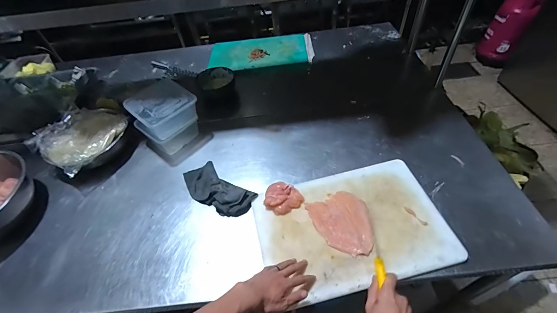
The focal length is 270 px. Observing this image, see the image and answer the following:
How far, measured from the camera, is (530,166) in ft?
3.719

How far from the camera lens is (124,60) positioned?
1.383 m

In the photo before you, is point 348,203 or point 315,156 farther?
point 315,156

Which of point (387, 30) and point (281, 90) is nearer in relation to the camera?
point (281, 90)

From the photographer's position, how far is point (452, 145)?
79.0 cm

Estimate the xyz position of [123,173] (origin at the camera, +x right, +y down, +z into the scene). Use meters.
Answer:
(-0.505, 0.055, 0.889)

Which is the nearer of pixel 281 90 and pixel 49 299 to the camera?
pixel 49 299

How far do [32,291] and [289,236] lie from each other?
0.623 meters

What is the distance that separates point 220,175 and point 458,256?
0.635 metres

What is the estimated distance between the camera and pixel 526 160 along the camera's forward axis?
112.2 centimetres

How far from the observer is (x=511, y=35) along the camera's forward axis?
6.914ft

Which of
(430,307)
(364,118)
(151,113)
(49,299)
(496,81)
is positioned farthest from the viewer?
(496,81)

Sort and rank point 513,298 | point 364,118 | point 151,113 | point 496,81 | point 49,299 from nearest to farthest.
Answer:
1. point 49,299
2. point 151,113
3. point 364,118
4. point 513,298
5. point 496,81

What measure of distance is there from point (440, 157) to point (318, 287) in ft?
1.643

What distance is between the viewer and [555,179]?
1560mm

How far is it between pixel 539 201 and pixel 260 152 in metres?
1.816

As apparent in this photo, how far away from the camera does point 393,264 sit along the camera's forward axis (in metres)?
0.607

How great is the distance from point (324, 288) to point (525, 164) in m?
1.080

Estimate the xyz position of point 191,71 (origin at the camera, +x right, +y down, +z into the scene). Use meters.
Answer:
(-0.401, -0.393, 1.254)

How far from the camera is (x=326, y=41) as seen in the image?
1.289 metres

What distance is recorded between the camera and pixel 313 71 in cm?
114.5

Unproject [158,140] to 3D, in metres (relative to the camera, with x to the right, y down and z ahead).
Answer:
(-0.371, -0.051, 0.844)

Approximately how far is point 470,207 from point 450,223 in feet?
0.227
